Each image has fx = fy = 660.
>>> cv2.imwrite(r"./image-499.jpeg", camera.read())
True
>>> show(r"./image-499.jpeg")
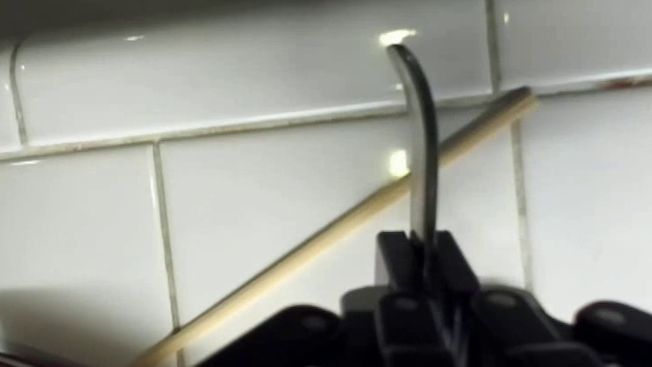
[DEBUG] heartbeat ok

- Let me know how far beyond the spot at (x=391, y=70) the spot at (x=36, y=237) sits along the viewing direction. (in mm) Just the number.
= 34
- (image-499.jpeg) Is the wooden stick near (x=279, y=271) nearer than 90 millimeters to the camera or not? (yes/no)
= no
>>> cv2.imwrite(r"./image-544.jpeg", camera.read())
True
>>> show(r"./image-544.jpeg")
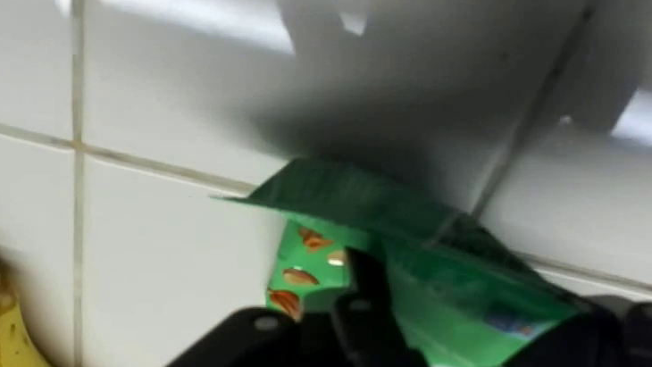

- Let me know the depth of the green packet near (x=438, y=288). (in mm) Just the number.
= 141
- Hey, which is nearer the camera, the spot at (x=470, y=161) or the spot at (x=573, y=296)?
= spot at (x=573, y=296)
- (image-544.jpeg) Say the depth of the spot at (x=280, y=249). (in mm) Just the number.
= 188
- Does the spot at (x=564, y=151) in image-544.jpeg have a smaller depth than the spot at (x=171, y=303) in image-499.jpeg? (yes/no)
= yes
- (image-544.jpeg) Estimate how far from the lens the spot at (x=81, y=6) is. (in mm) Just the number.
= 152
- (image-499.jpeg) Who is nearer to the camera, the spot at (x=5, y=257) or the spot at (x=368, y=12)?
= spot at (x=368, y=12)
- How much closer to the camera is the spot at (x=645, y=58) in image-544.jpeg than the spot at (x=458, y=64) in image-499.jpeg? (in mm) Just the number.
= 40
